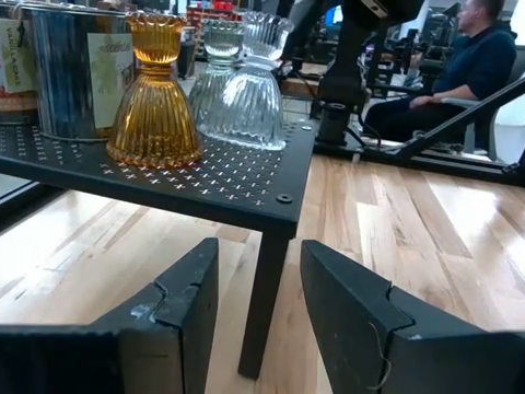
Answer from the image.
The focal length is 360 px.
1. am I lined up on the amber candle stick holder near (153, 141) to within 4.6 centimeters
No.
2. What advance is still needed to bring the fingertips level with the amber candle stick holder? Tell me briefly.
13.4 centimeters from the fingertips.
